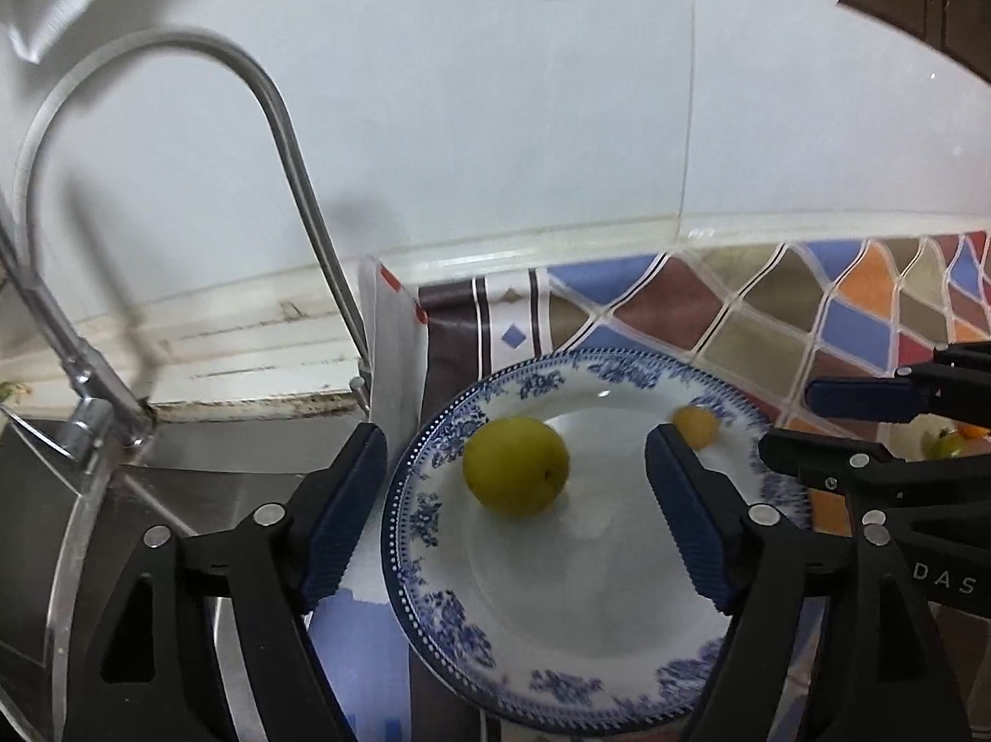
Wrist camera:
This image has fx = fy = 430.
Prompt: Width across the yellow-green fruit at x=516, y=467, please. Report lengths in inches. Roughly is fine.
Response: 2 inches, roughly.

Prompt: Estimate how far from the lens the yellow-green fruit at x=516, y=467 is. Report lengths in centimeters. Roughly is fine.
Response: It's about 18 centimeters away.

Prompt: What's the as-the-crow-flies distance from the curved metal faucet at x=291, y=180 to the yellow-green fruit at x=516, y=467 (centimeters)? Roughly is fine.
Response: The distance is about 16 centimeters.

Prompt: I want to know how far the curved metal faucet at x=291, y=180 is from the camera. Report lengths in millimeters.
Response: Around 156 millimeters.

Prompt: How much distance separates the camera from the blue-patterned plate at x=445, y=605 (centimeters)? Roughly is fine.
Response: Somewhere near 16 centimeters.

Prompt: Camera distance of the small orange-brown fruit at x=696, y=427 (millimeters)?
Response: The small orange-brown fruit at x=696, y=427 sits about 208 millimeters away.

